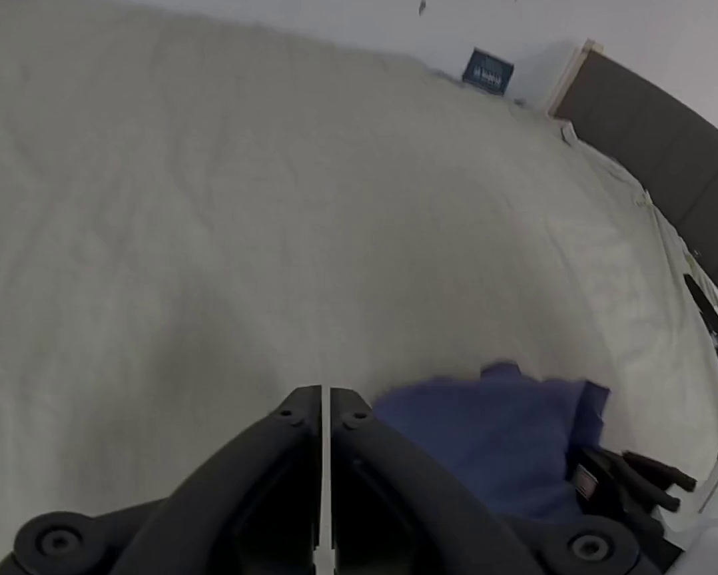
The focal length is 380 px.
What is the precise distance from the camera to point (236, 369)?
0.707 feet

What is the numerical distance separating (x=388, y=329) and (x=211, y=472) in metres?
0.220

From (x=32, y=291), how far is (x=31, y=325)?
0.026 metres

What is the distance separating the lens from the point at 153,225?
0.835 feet

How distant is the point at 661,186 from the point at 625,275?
48.6 centimetres

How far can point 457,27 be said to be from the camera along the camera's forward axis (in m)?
0.949

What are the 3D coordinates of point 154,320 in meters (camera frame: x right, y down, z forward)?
(-0.125, 0.024, 0.211)

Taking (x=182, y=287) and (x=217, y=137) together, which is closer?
(x=182, y=287)

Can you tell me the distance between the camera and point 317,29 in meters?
0.893

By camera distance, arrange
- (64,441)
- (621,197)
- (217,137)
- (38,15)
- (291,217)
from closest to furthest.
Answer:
(64,441) < (291,217) < (217,137) < (38,15) < (621,197)

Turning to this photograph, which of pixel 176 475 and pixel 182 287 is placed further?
pixel 182 287

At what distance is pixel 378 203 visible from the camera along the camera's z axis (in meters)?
0.382

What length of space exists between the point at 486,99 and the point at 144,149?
3.038 feet

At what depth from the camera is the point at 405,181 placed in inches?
17.15

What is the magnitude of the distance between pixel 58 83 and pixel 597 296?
73.7 centimetres

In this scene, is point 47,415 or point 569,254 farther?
point 569,254

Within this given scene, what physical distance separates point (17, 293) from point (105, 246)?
0.237 feet

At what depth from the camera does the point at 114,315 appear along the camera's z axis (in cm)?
20.0

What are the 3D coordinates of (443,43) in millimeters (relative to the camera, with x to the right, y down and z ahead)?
(277, -742, 984)

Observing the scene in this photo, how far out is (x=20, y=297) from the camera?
174 mm

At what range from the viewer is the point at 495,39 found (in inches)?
39.10

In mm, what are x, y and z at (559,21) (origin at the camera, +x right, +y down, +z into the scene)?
(714, -866, 951)

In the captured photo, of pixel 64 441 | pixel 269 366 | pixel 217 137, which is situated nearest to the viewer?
pixel 64 441
